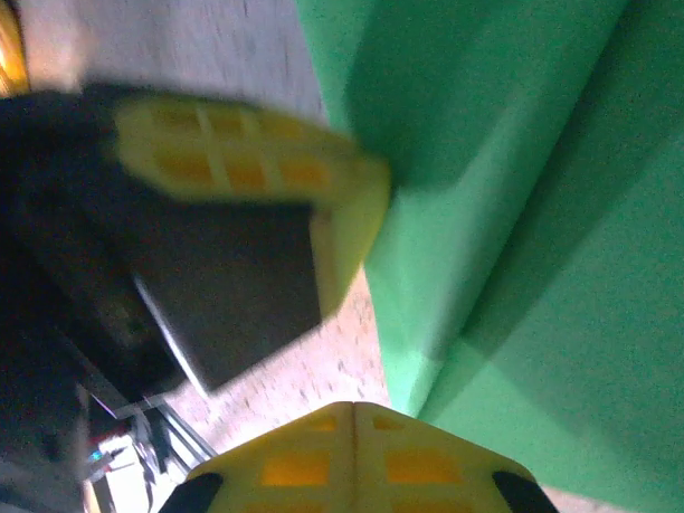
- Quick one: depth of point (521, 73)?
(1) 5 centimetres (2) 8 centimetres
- (2)
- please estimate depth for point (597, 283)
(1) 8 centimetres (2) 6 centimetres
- (1)
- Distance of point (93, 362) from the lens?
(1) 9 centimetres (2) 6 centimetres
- (1)
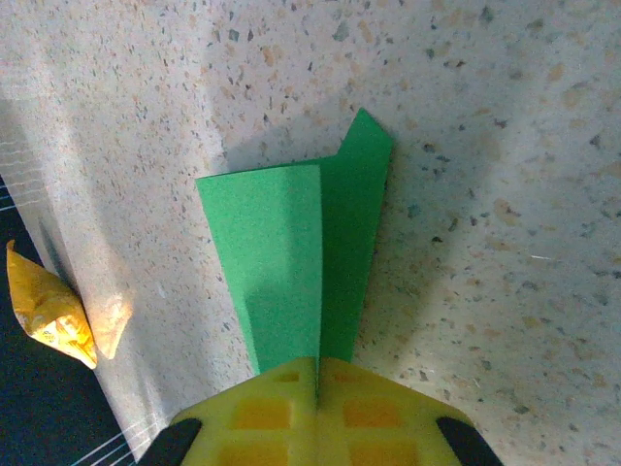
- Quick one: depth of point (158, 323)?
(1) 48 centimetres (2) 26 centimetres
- (2)
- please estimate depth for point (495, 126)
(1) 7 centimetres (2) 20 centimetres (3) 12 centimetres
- (1)
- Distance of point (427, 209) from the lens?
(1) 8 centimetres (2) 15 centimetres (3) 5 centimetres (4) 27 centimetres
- (1)
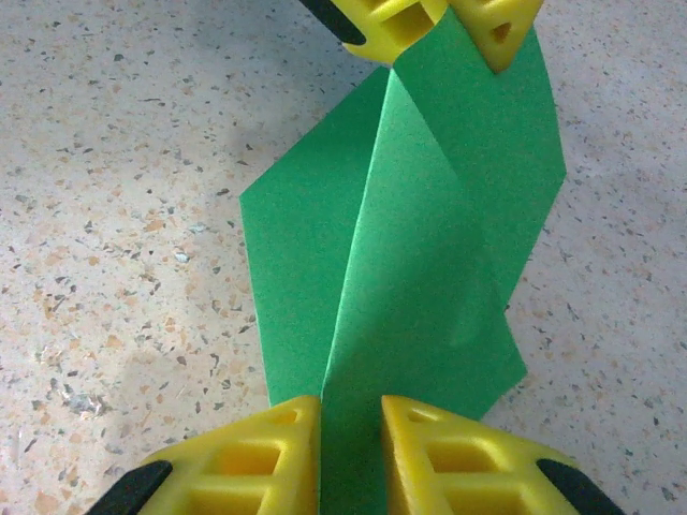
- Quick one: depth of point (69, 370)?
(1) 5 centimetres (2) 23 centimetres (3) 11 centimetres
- (3)
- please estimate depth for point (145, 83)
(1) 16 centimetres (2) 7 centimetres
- (1)
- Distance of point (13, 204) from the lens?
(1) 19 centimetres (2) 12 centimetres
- (2)
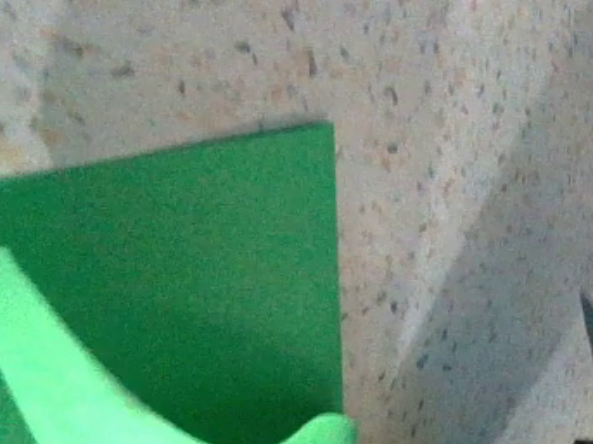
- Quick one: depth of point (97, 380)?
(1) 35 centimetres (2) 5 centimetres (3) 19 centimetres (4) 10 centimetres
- (4)
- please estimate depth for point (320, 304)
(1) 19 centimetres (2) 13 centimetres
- (2)
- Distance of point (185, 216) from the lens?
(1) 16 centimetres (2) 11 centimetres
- (2)
